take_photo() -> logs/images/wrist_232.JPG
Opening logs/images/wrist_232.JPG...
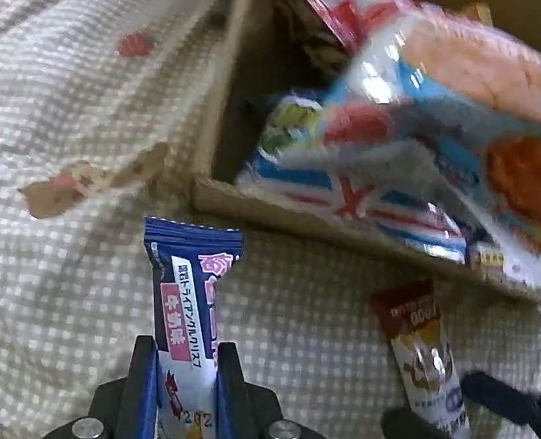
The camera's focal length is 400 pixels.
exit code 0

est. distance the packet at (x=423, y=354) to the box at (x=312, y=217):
11.6 cm
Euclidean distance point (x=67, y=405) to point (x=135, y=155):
13.0 cm
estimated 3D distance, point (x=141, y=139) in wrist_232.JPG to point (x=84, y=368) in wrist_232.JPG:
12.5 cm
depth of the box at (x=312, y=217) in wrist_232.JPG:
13.9 cm
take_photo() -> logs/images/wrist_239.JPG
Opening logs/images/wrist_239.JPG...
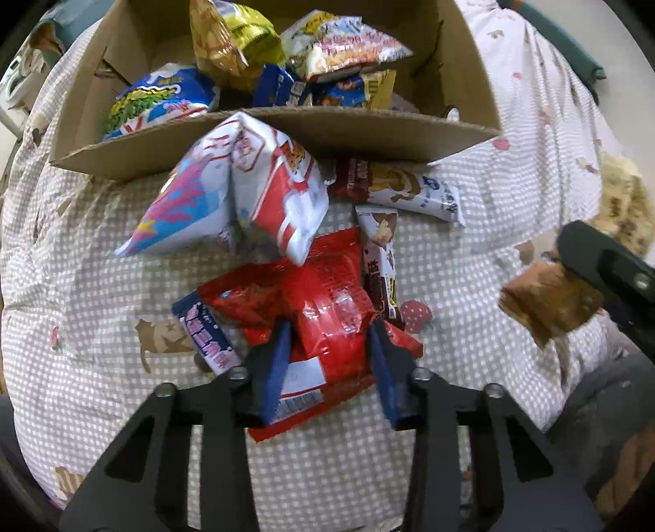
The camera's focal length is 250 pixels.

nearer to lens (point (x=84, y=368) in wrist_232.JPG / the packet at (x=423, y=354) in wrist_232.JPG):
Point (x=84, y=368) in wrist_232.JPG
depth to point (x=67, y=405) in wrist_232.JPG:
14.2 cm
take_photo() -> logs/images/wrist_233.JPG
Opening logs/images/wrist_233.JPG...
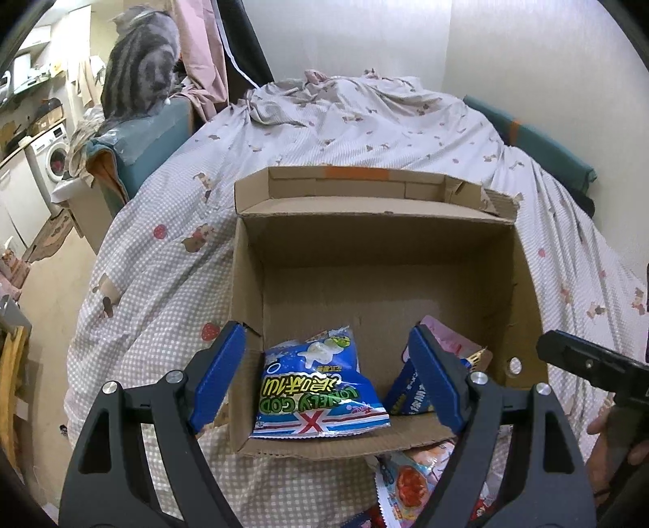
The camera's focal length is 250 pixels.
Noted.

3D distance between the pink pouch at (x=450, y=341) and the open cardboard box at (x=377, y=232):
15.3 cm
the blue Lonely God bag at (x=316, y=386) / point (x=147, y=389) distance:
13.6 cm
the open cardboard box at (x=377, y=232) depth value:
22.2 cm
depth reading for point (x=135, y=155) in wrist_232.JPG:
20.2 cm
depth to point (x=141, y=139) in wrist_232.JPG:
21.2 cm
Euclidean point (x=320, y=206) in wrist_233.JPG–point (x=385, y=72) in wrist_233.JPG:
156.3 cm
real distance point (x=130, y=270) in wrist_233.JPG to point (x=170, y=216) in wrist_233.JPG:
10.8 cm
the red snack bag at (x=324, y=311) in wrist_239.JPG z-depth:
10.9 cm
